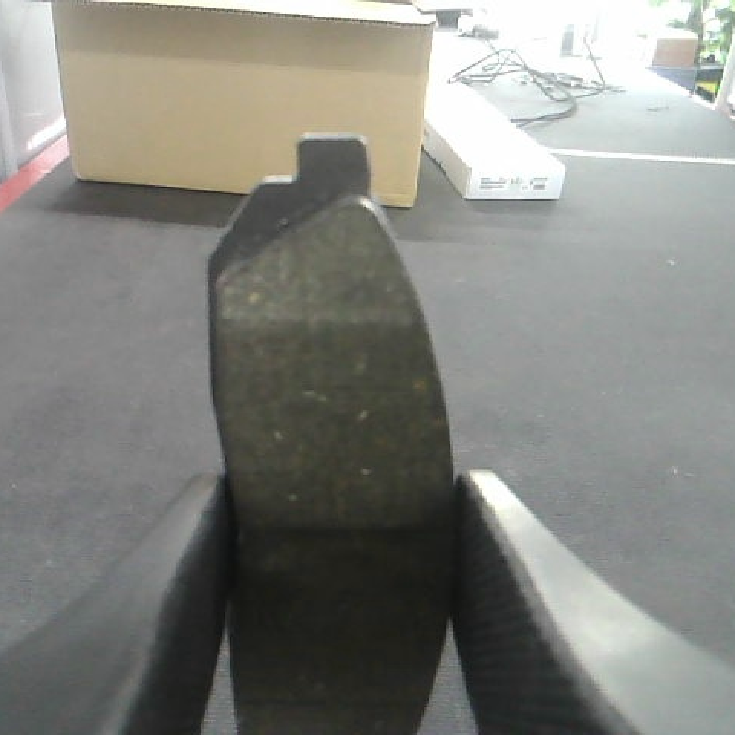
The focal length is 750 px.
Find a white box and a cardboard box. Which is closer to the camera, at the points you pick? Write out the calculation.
White box: at (493, 153), depth: about 109.2 cm
Cardboard box: at (241, 100), depth: about 93.9 cm
Compare the depths: 93.9 < 109.2
Closer: cardboard box
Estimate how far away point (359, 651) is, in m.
0.12
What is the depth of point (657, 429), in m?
0.59
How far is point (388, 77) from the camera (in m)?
0.92
